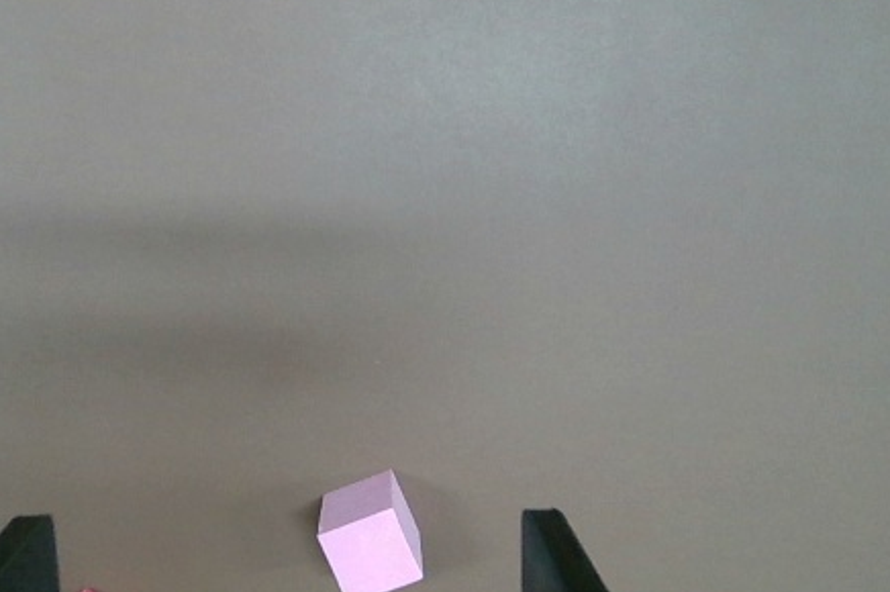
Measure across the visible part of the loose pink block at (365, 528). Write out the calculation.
Real span ≈ 8.3 cm
Edge pixels: (348, 484), (390, 590)
Span in pixels = √((390 − 348)² + (590 − 484)²) = 114 px
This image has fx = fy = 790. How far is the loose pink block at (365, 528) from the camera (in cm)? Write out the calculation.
Distance = focal length × real span / span in pixels = 790 × 8.3 / 114 = 57.5 cm
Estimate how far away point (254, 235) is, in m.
0.60
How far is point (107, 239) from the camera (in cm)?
60.9
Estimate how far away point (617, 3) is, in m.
0.57
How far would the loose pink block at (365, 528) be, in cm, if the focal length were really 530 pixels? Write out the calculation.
Distance = focal length × real span / span in pixels = 530 × 8.3 / 114 = 38.6 cm
